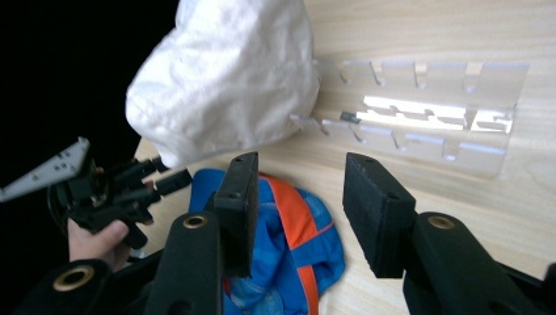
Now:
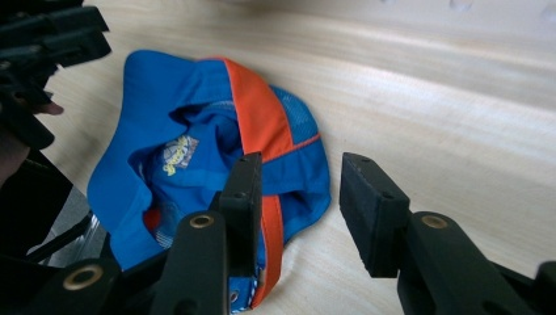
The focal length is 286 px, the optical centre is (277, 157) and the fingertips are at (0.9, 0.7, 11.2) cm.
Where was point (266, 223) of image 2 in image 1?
[306, 284]
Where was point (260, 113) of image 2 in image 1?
[294, 212]
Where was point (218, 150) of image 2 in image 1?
[269, 236]
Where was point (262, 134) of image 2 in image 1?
[297, 226]
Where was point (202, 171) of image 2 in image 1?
[258, 249]
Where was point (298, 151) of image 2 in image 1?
[320, 235]
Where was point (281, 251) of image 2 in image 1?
[317, 302]
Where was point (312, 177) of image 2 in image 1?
[331, 251]
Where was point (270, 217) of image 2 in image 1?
[308, 280]
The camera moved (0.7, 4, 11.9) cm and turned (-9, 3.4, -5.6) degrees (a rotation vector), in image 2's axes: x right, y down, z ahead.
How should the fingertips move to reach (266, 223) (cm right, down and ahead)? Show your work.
In image 1: (306, 284)
Lens distortion: small, but there's too little parallax to triangulate reliably
Depth by eye ~ 17.4 cm
Right of the camera = (x - centre x) * depth / focal length = (266 - 277) * 17.4 / 286 = -0.7 cm
Down from the camera = (y - centre y) * depth / focal length = (223 - 157) * 17.4 / 286 = 4.0 cm
From the fingertips = (right, down, depth) - fingertips = (-0.7, 4.0, 17.4) - (0.9, 0.7, 11.2) = (-1.6, 3.3, 6.2) cm
Between the fingers? no
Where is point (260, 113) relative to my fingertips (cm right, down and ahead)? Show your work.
In image 1: (294, 212)
Lens distortion: small
Without the rotation = (294, 212) rotated by (9, -3.4, 5.6) degrees = (274, 167)
Shift in y = 167 - 113 = 54 px
Pixels from centre = 167 - 157 = 10 px
Depth = (focal length * move down - pixels from centre * move ahead) / shift = (286 * 4 - 10 * 11.9) / 54 = (1144 - 119) / 54 = 1025 / 54 = 19.0 cm
Right of the camera = (x - centre x) * depth / focal length = (260 - 277) * 19.0 / 286 = -1.1 cm
Down from the camera = (y - centre y) * depth / focal length = (113 - 157) * 19.0 / 286 = -2.9 cm
From the fingertips = (right, down, depth) - fingertips = (-1.1, -2.9, 19.0) - (0.9, 0.7, 11.2) = (-2.0, -3.6, 7.8) cm
Between the fingers? no
